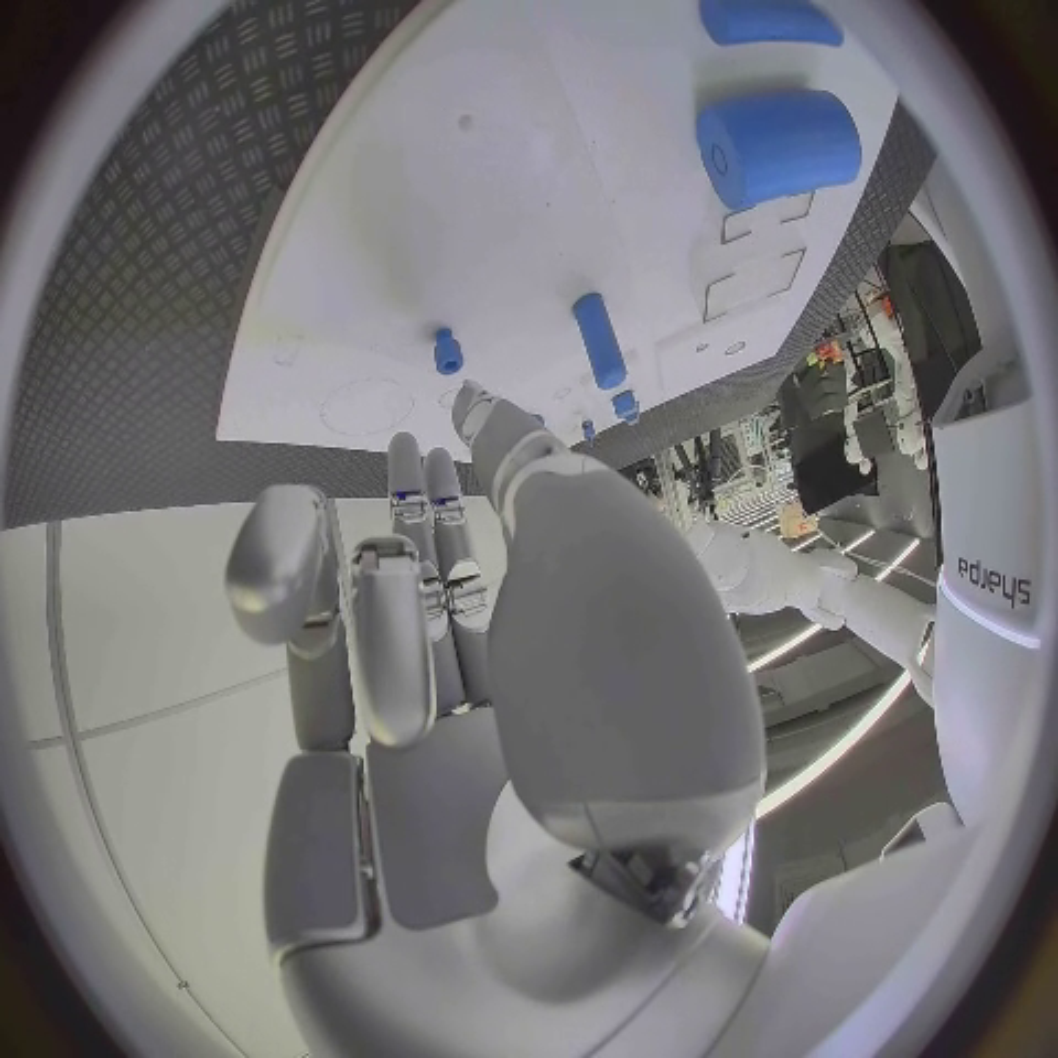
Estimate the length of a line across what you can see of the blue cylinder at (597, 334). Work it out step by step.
Real size ~ 4.4 cm
Edge pixels: (585, 295), (615, 387)
Size in pixels = sqrt((615 - 585)**2 + (387 - 295)**2) = 97 px
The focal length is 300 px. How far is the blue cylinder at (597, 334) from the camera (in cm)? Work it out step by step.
Distance from the camera = focal length * real size / size in pixels = 300 * 4.4 / 97 = 13.6 cm
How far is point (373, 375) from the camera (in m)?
0.157
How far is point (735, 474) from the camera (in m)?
2.227
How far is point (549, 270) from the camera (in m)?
0.120
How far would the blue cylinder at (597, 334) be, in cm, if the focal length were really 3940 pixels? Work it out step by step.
Distance from the camera = focal length * real size / size in pixels = 3940 * 4.4 / 97 = 178.7 cm
